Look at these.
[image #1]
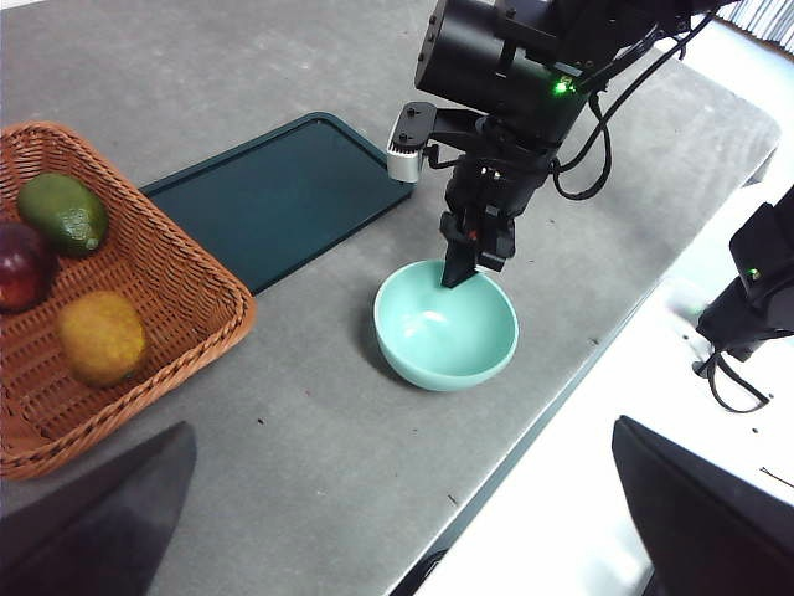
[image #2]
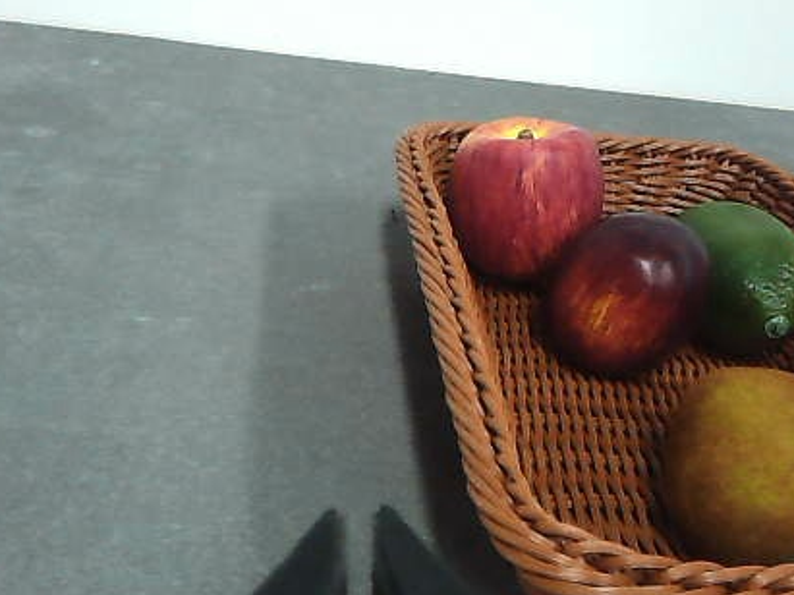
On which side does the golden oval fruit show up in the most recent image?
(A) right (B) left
A
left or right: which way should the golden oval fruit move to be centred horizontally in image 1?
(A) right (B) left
A
